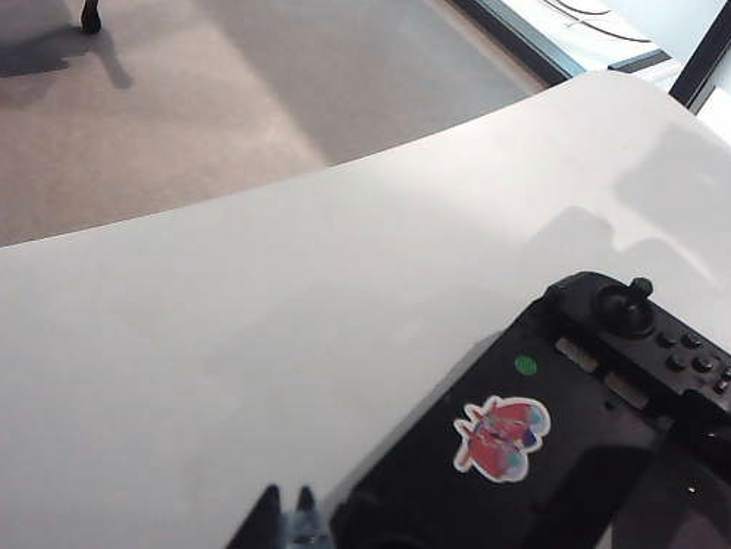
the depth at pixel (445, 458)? Somewhere near 27.1 cm.
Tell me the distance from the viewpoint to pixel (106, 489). Its depth is about 26.6 cm.
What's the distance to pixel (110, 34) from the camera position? That's 156.3 cm.
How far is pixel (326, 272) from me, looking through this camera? About 35.5 cm.
